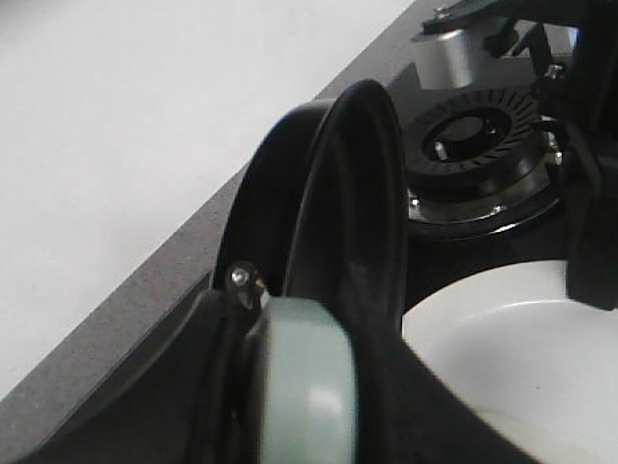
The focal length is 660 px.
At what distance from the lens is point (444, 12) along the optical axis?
0.285 metres

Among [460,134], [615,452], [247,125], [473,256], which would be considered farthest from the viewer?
[247,125]

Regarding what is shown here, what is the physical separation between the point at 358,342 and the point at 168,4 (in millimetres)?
557

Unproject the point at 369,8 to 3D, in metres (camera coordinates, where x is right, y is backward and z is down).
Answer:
(0.070, -0.760, -0.260)

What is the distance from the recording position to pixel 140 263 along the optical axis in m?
0.615

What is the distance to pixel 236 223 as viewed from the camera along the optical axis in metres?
0.160

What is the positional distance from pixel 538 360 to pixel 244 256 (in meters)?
0.238

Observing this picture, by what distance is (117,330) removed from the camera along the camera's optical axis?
57.8cm

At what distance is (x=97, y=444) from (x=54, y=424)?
484 millimetres

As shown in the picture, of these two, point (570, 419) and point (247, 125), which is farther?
point (247, 125)

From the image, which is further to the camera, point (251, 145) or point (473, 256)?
point (251, 145)

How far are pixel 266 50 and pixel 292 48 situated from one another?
0.036m

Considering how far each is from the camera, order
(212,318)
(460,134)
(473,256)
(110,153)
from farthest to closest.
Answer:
(110,153) → (460,134) → (473,256) → (212,318)

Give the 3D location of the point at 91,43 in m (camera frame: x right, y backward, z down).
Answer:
(-0.184, -0.552, -0.160)

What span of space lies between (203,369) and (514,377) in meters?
0.288

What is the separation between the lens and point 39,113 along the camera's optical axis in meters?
0.530

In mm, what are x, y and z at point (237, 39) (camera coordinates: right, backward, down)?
(-71, -647, -191)

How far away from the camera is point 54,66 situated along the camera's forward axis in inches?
20.98

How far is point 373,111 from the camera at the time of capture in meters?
0.241

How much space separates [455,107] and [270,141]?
1.342 feet

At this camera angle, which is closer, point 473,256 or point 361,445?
point 361,445

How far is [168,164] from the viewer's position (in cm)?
61.6

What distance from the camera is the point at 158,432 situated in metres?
0.073
